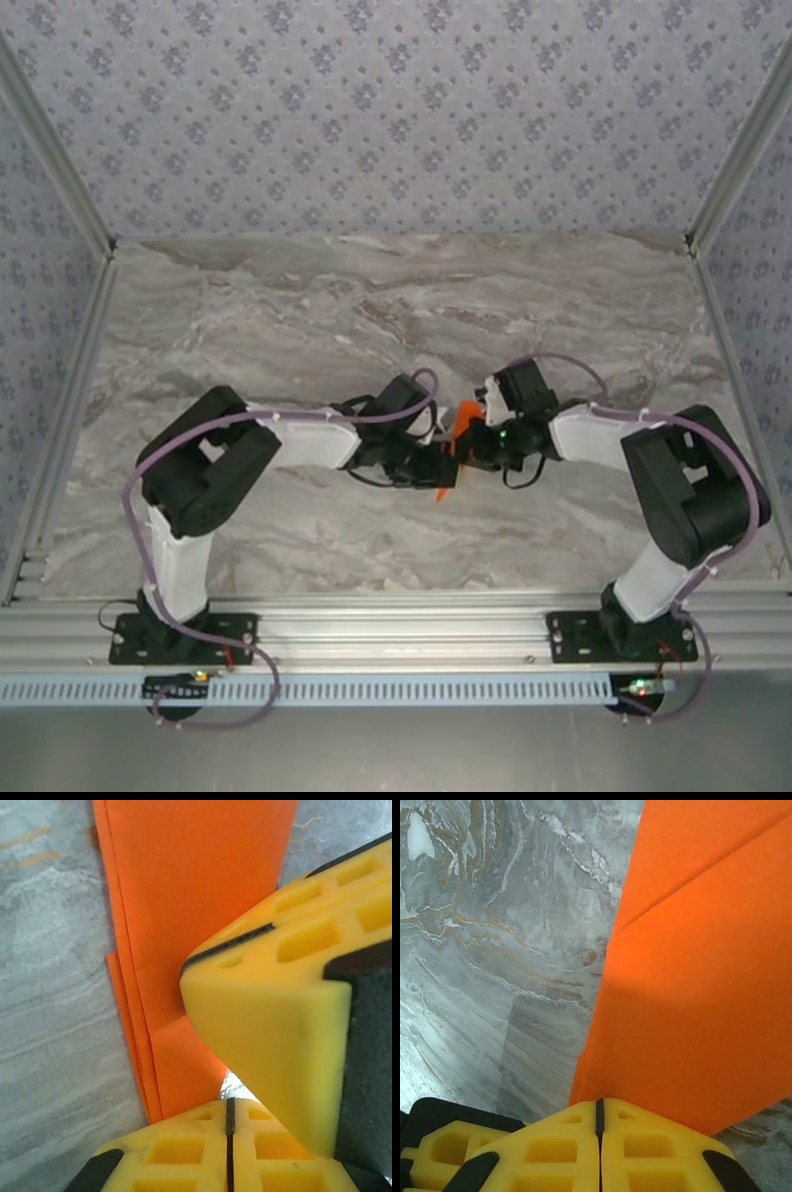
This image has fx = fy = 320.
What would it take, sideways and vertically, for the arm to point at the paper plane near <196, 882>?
7 mm left, 64 mm up
